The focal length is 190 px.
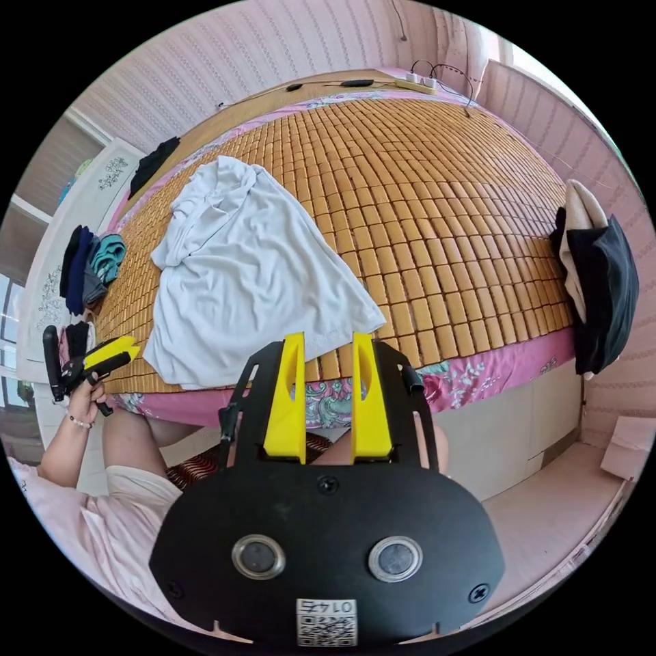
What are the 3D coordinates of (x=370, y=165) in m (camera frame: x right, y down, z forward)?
(0.083, -0.321, 0.279)

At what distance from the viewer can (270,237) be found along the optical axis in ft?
0.918

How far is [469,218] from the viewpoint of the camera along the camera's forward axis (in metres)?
0.223

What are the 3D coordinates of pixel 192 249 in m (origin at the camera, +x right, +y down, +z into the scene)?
(-0.286, -0.176, 0.324)

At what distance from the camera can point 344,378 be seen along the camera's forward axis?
23.3 cm

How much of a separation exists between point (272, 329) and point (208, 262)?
7.74 inches

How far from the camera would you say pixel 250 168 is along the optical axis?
13.34 inches

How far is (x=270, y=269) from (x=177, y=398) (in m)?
0.296

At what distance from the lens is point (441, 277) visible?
0.734 feet

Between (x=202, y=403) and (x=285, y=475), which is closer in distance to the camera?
(x=285, y=475)

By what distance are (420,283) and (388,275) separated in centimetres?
4.4

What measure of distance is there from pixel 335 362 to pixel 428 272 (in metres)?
0.172

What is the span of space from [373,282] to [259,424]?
218mm

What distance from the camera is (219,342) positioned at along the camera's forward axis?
26.8 cm

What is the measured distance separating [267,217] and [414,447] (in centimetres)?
36.1

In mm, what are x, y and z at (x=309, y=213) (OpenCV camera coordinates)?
(-29, -193, 277)

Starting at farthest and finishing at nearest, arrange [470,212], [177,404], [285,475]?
1. [177,404]
2. [470,212]
3. [285,475]

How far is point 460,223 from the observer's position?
0.226m

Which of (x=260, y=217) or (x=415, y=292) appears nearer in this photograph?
(x=415, y=292)

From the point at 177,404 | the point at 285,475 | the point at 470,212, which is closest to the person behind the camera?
the point at 285,475

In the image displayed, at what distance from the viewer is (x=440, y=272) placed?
22.4 centimetres

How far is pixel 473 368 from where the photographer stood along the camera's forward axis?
0.663 ft

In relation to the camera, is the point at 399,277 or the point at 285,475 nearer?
the point at 285,475
